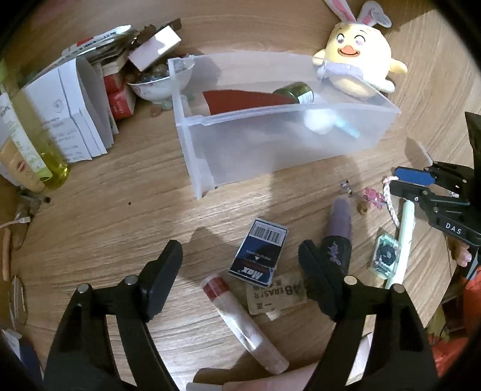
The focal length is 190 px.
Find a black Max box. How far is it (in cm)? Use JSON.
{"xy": [254, 263], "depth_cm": 11.2}
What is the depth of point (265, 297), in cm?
10.5
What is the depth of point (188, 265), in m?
0.125
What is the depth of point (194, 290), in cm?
11.5
